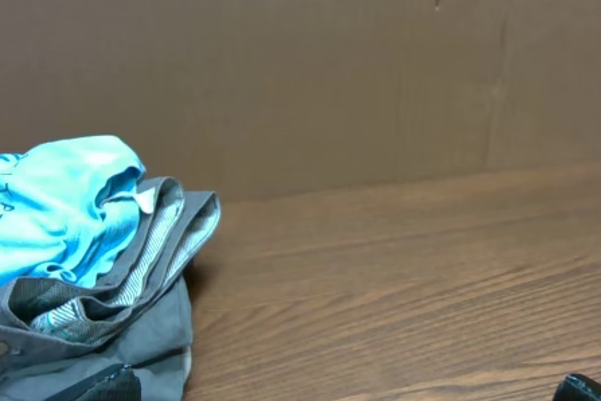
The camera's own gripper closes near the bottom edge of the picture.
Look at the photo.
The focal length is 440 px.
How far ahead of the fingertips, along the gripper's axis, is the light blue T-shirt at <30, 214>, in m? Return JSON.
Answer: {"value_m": 0.226}
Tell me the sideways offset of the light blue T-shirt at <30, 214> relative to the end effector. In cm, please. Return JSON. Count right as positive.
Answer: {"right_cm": -23.8}
